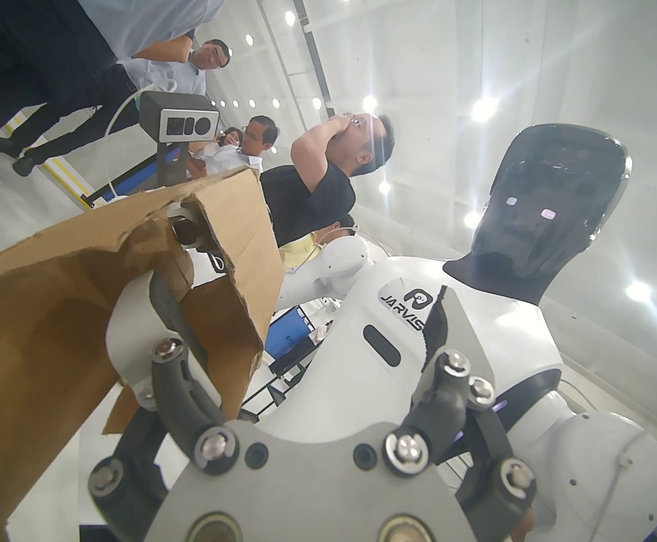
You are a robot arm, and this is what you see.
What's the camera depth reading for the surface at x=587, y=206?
31.6 cm

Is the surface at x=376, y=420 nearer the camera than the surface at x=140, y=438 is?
nope

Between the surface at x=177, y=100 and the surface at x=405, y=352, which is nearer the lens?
the surface at x=177, y=100

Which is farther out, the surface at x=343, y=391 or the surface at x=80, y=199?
the surface at x=80, y=199

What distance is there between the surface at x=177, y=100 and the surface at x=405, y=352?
35.0 cm

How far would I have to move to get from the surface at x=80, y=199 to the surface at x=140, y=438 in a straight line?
315.4 cm

